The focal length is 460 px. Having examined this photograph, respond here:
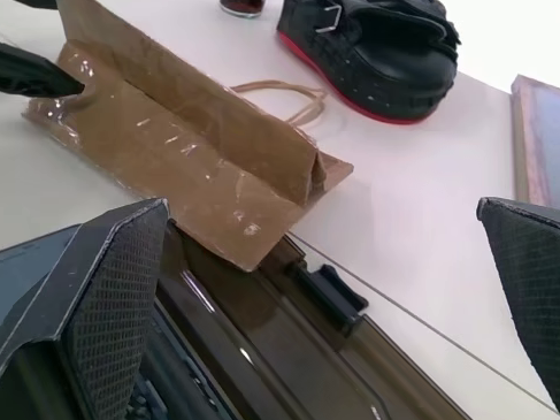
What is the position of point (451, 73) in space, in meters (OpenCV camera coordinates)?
(0.157, -0.126, 0.417)

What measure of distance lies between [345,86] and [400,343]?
0.805 feet

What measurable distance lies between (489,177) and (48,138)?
1.128ft

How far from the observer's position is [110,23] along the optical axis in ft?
0.866

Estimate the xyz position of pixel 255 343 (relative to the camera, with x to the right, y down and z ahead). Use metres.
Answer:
(-0.012, 0.064, 0.221)

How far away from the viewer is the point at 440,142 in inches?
16.57

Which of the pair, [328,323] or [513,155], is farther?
[513,155]

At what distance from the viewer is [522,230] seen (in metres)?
0.089

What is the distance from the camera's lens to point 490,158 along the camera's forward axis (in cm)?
41.5

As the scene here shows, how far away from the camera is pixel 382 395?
218 millimetres

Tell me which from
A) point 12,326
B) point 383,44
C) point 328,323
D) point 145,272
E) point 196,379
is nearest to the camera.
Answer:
point 12,326

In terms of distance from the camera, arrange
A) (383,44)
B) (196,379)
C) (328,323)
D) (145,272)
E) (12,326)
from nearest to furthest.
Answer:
1. (12,326)
2. (145,272)
3. (196,379)
4. (328,323)
5. (383,44)

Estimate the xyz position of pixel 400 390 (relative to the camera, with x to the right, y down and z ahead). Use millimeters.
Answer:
(57, 85, 222)

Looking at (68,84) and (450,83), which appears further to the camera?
(450,83)

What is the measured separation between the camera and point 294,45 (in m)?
0.455

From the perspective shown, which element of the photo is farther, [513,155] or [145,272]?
[513,155]

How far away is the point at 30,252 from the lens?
0.217 m

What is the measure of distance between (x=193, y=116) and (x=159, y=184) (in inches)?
1.86

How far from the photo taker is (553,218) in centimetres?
8.2

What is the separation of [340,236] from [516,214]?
20.1cm

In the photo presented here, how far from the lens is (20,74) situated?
260 mm

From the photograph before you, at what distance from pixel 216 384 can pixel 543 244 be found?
153 mm

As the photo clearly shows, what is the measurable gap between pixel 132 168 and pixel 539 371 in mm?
247
